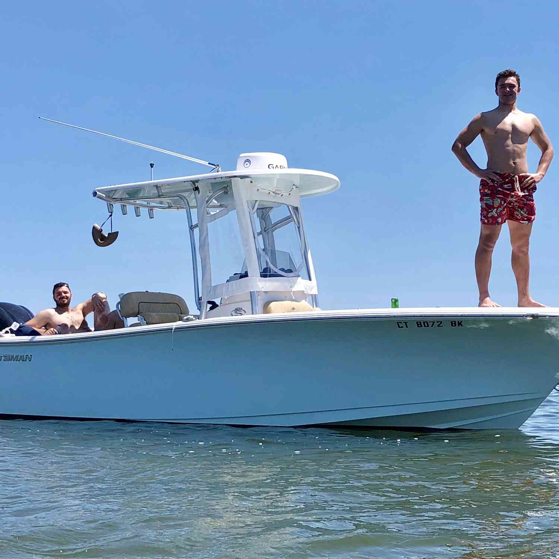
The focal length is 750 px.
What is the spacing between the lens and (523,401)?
6.43 m

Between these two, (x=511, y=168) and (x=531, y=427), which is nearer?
(x=511, y=168)

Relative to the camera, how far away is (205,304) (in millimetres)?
7555

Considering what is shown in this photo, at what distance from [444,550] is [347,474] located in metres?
1.65

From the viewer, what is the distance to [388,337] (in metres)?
6.28

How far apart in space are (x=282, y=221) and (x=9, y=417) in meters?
3.83

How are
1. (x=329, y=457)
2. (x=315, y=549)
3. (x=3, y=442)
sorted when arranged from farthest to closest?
(x=3, y=442)
(x=329, y=457)
(x=315, y=549)

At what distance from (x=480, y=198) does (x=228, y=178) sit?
2548mm

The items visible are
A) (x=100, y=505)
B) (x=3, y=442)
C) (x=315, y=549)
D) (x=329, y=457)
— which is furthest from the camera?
(x=3, y=442)

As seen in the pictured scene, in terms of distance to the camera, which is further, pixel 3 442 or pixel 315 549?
pixel 3 442

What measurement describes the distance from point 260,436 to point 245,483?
1.73 m

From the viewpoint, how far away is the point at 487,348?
20.2 feet

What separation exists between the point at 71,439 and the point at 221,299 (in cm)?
196

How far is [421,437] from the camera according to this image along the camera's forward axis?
650 centimetres

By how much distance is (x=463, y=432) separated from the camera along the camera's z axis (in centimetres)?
666

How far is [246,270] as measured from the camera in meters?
7.48

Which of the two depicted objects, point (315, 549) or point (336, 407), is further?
point (336, 407)

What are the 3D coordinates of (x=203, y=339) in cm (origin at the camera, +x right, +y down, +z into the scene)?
(-70, 55, 684)

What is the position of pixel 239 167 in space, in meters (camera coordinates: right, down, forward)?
(-0.40, -1.14, 7.61)

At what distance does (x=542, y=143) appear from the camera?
6.29 metres

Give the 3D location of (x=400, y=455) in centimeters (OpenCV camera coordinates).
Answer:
(92, 134, 571)

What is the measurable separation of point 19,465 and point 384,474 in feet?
8.86

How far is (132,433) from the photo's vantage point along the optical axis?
696 cm
